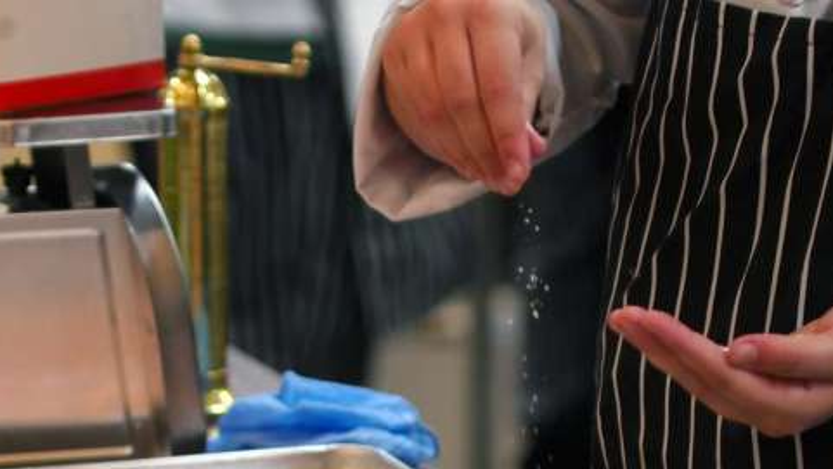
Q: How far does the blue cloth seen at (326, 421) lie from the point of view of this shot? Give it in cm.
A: 224.7
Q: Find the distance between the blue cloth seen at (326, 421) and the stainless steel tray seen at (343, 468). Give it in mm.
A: 105
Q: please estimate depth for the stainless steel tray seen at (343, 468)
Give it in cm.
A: 214.8
